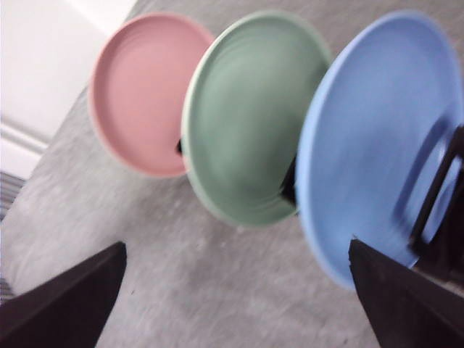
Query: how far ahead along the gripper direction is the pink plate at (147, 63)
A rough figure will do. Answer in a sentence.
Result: The approach-axis offset between the TCP and the pink plate at (147, 63) is 33cm.
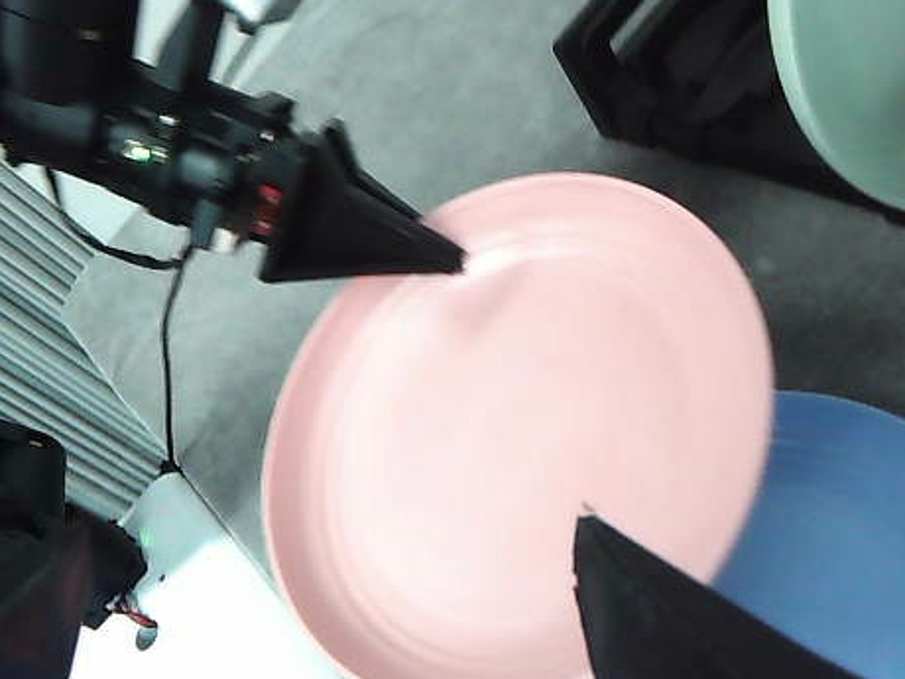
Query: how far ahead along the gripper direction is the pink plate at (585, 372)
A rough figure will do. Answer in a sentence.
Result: The approach-axis offset between the TCP and the pink plate at (585, 372) is 20cm.
